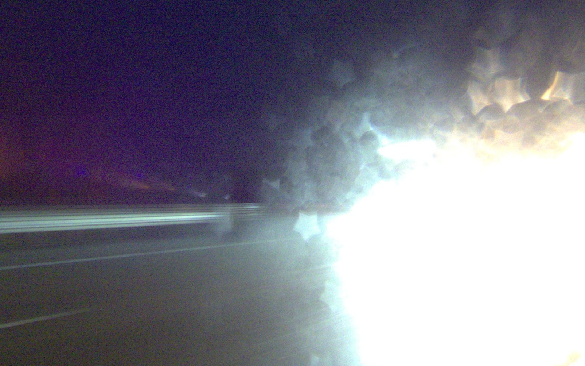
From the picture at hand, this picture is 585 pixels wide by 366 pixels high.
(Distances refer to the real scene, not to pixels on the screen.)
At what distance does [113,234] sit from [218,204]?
4.12 metres

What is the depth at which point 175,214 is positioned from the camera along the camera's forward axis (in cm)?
1304

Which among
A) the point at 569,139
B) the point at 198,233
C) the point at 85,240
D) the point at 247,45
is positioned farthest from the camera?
the point at 569,139

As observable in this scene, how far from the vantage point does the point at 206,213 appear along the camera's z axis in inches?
549

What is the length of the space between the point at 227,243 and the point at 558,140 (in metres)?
66.4

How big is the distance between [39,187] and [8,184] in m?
0.73

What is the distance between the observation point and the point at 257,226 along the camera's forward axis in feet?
53.2

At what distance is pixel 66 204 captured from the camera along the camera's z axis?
10599 mm

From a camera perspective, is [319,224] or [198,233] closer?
[198,233]

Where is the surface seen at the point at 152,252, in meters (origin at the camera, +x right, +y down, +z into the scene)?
(-3.57, 1.71, 8.96)

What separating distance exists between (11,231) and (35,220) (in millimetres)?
637

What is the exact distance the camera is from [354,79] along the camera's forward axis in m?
1.29

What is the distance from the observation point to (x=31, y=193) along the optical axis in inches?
398

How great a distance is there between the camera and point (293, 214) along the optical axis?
56.9 feet

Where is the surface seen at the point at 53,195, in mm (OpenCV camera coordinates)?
(-7147, 366, 10312)

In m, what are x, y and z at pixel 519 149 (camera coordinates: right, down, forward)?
(12.34, -1.77, 20.82)

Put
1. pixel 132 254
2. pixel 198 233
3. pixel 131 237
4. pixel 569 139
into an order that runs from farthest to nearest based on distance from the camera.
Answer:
pixel 569 139 → pixel 198 233 → pixel 131 237 → pixel 132 254

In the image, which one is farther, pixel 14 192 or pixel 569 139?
pixel 569 139

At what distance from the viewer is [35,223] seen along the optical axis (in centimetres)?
998

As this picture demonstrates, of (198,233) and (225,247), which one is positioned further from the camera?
(198,233)

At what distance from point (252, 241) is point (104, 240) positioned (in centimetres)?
473

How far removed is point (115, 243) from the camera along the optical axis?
411 inches

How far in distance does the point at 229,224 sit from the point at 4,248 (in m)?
9.75
